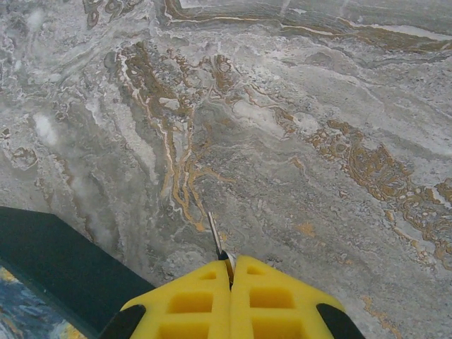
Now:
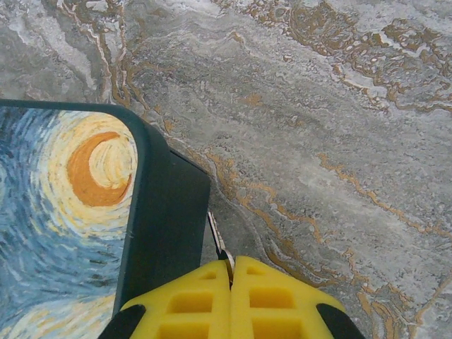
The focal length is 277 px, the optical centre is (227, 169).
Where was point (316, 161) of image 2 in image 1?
[361, 304]
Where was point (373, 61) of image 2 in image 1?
[424, 215]
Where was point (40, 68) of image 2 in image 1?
[107, 152]
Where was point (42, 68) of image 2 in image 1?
[110, 151]
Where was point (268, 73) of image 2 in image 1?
[323, 205]
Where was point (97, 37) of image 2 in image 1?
[165, 133]
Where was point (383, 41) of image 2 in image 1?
[435, 197]
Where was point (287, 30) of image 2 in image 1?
[345, 166]
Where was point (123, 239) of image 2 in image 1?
out of view
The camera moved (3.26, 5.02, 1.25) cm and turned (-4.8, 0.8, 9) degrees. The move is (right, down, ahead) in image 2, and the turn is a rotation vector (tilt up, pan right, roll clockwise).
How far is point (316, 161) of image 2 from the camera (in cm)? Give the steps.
Match in image 1: (361, 304)
Lens distortion: small
Without the rotation = (361, 304) rotated by (4.8, -0.8, -9) degrees = (369, 255)
Parallax in y = 255 - 161 = 94 px
Pixels from centre = 255 - 169 = 86 px
Depth = (focal length × move down - pixels from centre × move ahead) / parallax = (277 × 5.02 - 86 × 1.25) / 94 = (1390.54 - 107.5) / 94 = 1283.04 / 94 = 13.6 cm
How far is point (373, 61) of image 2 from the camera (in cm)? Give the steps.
Match in image 1: (424, 215)
Lens distortion: small
Without the rotation = (424, 215) rotated by (4.8, -0.8, -9) degrees = (420, 161)
Parallax in y = 161 - 61 = 100 px
Pixels from centre = 161 - 169 = -8 px
Depth = (focal length × move down - pixels from centre × move ahead) / parallax = (277 × 5.02 - (-8) × 1.25) / 100 = (1390.54 - (-10)) / 100 = 1400.54 / 100 = 14.0 cm
